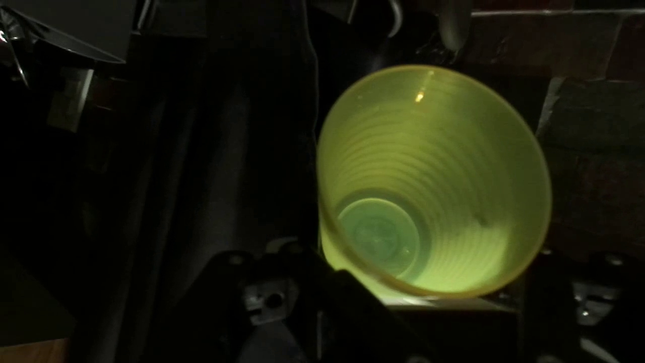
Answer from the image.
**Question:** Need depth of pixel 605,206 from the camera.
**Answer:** 23 cm

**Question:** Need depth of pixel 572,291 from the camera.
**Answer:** 9 cm

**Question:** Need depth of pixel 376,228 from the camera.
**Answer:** 20 cm

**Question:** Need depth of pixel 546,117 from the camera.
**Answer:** 25 cm

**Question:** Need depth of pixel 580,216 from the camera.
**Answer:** 24 cm

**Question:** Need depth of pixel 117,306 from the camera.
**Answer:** 37 cm

